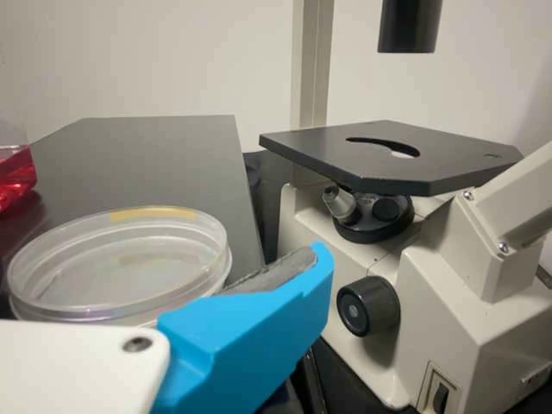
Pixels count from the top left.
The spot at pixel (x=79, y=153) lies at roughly 41.3 centimeters from the camera.
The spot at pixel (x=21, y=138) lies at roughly 29.0 centimeters from the camera.
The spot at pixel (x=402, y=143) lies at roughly 35.2 centimeters from the camera.
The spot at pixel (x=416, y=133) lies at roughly 39.2 centimeters from the camera.
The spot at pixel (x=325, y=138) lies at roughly 36.7 centimeters from the camera.
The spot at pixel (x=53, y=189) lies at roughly 31.1 centimeters from the camera.
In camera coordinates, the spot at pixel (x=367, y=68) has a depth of 93.2 centimeters.
